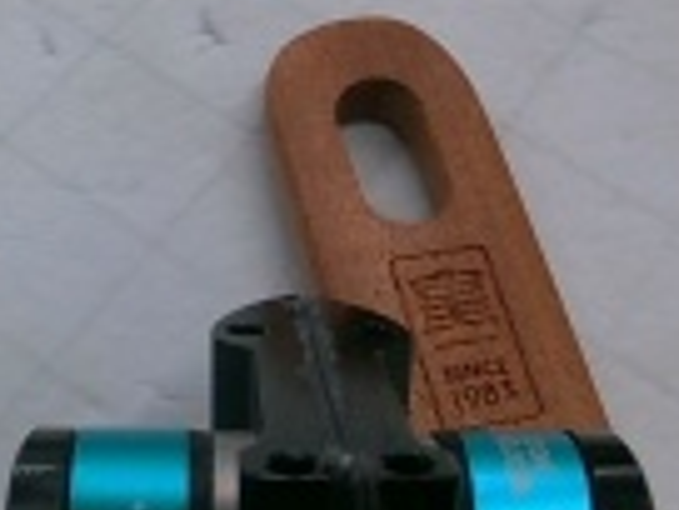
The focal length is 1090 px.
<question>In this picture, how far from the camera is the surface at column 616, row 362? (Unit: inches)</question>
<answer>4.9 inches.</answer>
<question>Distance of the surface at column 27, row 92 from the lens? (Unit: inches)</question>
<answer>5.2 inches.</answer>
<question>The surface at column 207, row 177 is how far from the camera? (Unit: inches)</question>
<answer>5.1 inches.</answer>
